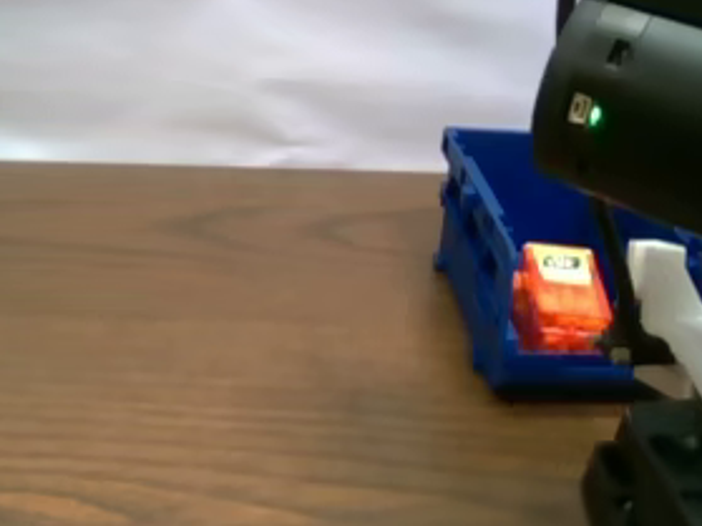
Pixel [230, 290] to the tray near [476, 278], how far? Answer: Roughly 142 mm.
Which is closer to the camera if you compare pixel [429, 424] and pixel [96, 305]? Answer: Pixel [429, 424].
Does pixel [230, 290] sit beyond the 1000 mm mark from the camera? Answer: No.
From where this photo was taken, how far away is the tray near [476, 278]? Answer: Roughly 421 mm.
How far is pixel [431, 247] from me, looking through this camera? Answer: Roughly 534 mm.
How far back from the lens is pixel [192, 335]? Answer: Roughly 426 mm.
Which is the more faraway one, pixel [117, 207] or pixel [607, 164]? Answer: Pixel [117, 207].
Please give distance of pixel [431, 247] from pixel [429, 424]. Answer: Roughly 175 mm.
